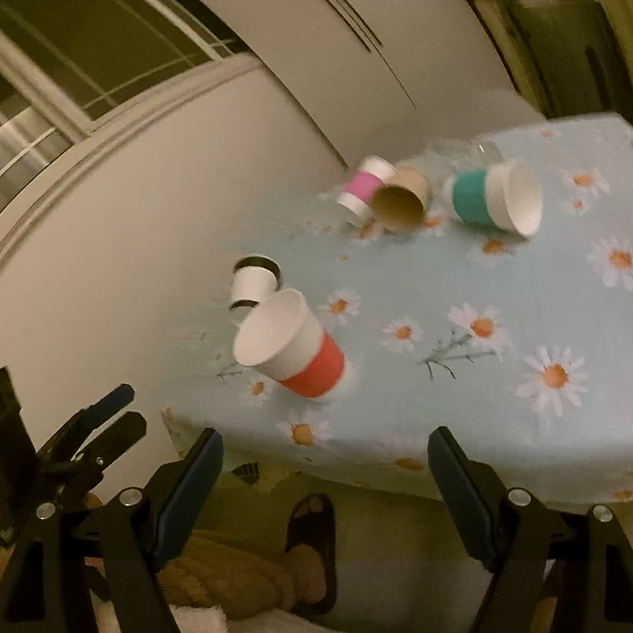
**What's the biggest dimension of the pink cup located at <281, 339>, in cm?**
9.8cm

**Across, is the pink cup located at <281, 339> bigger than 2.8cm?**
Yes

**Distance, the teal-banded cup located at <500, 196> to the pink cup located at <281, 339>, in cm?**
22.6cm

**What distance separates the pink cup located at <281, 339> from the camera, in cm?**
24.7cm

